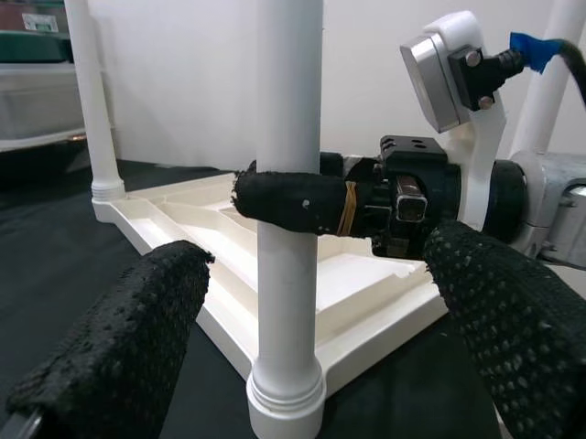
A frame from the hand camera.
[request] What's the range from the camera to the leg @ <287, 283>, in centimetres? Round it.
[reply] The leg @ <287, 283> has a depth from the camera of 18 centimetres.
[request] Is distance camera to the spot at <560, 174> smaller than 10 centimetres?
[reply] no
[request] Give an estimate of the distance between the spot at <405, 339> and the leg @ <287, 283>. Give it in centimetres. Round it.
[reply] Measured point to point, the spot at <405, 339> and the leg @ <287, 283> are 18 centimetres apart.
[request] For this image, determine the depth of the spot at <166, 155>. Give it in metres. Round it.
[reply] The distance from the camera to the spot at <166, 155> is 0.78 metres.
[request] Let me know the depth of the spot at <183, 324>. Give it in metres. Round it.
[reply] The z-distance from the camera to the spot at <183, 324> is 0.08 metres.
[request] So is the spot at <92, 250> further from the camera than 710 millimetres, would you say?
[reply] no
